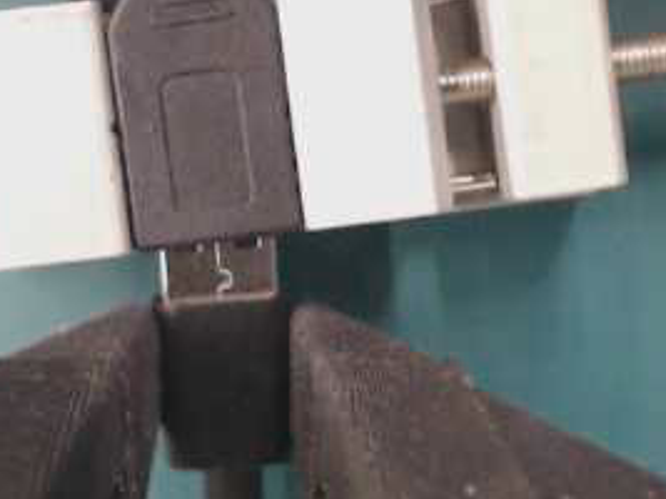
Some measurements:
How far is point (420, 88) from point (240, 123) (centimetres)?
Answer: 2.5 centimetres
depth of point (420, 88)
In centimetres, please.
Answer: 14.3 centimetres
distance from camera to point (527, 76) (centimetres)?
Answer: 14.7 centimetres
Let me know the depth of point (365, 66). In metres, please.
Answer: 0.159 metres
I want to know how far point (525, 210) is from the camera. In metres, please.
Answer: 0.167 metres
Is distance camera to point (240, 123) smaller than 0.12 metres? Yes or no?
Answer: no
